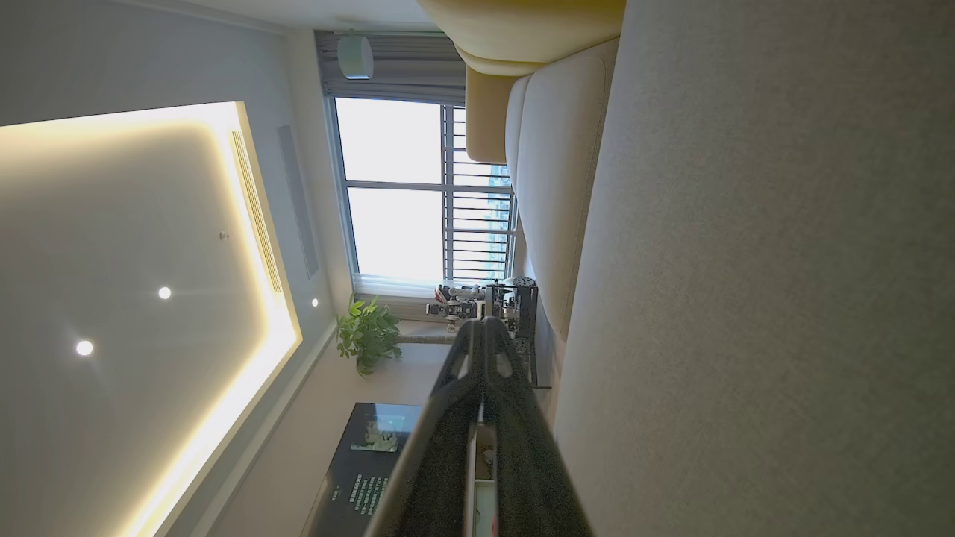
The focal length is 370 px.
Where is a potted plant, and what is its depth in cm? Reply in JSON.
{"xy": [366, 330], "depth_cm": 355.2}
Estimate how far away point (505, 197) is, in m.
3.702
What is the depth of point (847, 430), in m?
0.109
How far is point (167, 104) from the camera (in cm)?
196.1
